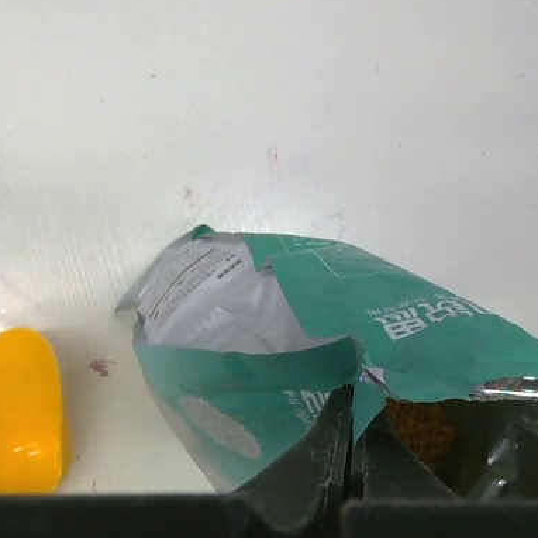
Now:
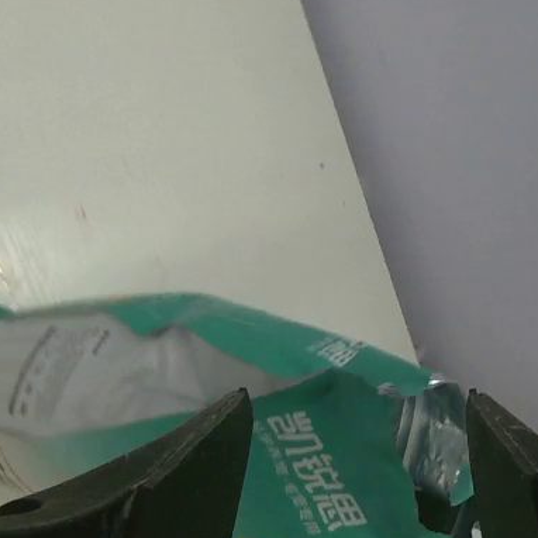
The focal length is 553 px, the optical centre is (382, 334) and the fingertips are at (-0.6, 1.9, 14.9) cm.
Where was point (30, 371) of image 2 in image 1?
[176, 282]
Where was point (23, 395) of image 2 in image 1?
[161, 302]
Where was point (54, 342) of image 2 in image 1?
[203, 261]
